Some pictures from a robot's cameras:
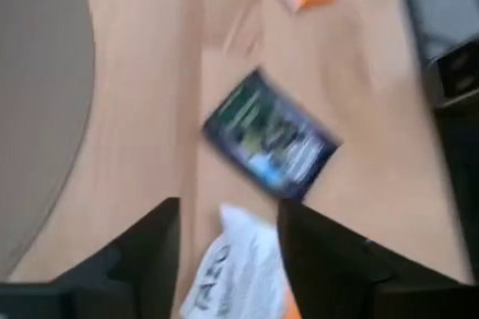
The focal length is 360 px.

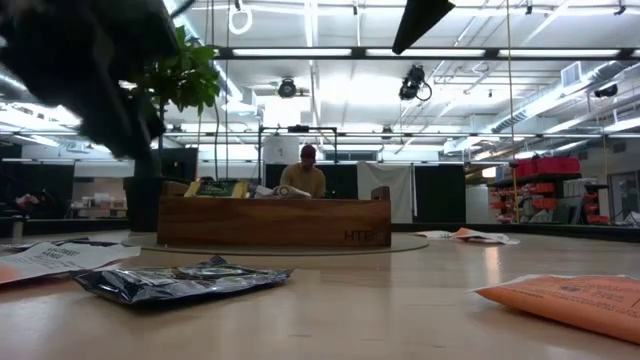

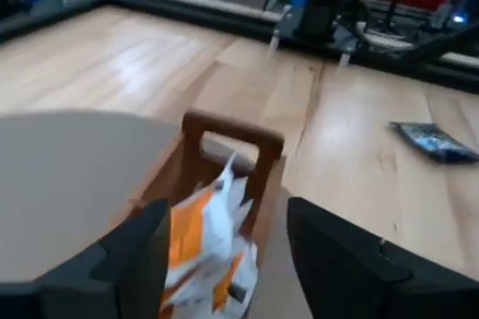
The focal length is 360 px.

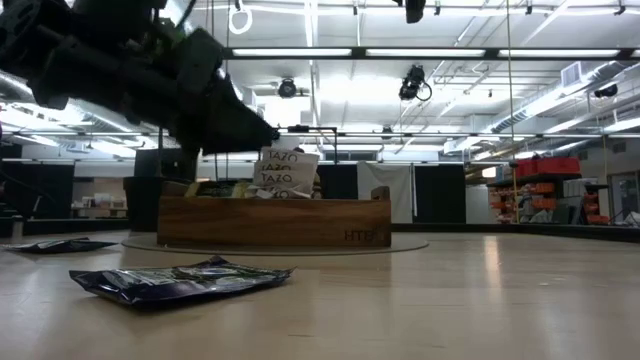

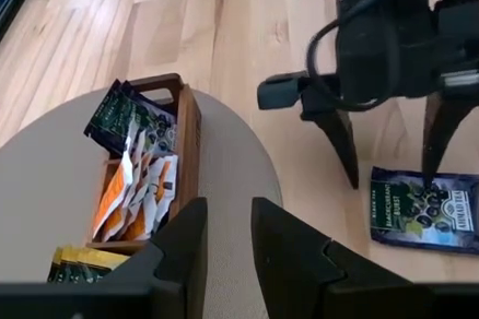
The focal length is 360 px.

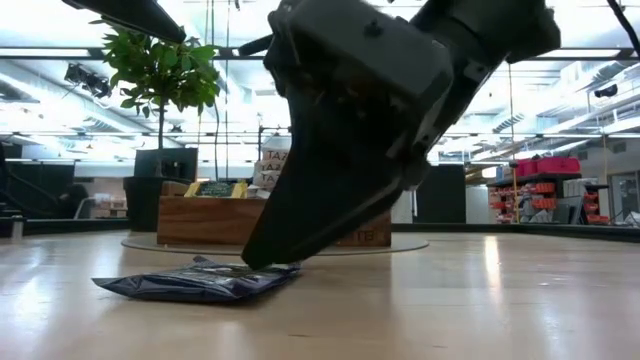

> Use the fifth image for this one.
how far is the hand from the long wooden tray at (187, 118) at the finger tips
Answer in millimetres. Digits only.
227
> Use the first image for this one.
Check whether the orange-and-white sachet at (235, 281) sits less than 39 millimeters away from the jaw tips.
No.
